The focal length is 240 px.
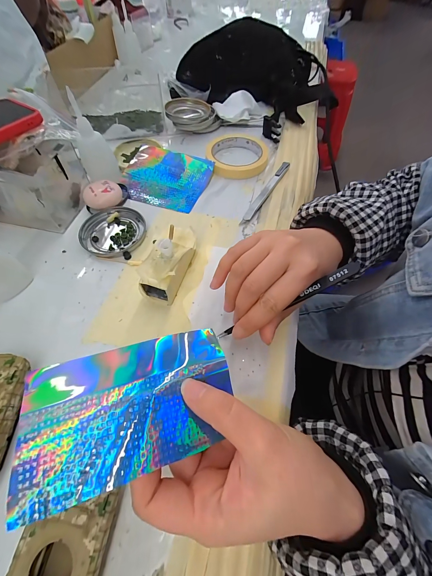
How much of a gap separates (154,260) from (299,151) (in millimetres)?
315

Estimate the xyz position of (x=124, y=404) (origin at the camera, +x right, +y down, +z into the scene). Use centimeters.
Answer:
(-5.4, 6.9, 14.2)

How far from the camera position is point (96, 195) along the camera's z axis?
310 millimetres

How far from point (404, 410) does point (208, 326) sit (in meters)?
0.180

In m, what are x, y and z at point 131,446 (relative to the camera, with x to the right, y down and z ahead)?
(-0.046, 0.087, 0.131)

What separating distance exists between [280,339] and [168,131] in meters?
0.415

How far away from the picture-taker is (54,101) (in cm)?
37.4

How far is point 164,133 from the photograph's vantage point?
1.394 ft

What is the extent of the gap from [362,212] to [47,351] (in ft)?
1.113

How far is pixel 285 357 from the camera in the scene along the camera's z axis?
22.8 centimetres

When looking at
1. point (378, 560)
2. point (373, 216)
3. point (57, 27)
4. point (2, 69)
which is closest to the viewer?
point (378, 560)

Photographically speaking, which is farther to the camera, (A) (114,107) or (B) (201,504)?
(A) (114,107)

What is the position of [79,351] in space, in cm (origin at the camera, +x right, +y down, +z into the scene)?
(-13.0, 6.1, 22.7)

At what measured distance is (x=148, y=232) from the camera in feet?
0.992

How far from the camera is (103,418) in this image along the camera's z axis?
13.6 centimetres

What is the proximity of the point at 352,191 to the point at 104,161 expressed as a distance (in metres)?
0.330

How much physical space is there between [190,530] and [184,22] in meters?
1.257

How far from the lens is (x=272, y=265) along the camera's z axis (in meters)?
0.192

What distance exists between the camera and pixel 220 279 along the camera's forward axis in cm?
22.0

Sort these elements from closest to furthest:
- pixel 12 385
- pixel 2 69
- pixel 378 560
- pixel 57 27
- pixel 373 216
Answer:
1. pixel 378 560
2. pixel 12 385
3. pixel 373 216
4. pixel 2 69
5. pixel 57 27

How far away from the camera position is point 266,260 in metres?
0.195

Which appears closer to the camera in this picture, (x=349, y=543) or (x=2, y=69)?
(x=349, y=543)

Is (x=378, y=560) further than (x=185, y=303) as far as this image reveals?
No
